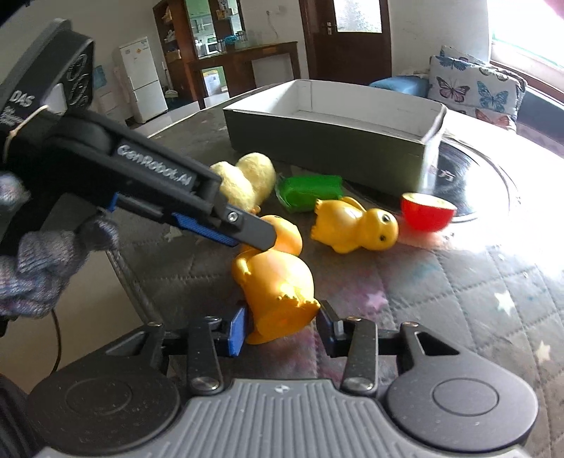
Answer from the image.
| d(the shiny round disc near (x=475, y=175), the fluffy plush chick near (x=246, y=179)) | 12.1 inches |
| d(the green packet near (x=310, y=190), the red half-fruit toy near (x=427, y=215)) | 4.3 inches |
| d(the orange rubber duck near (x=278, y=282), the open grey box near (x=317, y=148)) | 8.2 inches |
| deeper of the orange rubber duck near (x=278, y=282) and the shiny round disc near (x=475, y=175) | the shiny round disc |
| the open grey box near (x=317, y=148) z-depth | 11.2 inches |
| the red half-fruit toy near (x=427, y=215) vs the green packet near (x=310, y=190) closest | the red half-fruit toy |
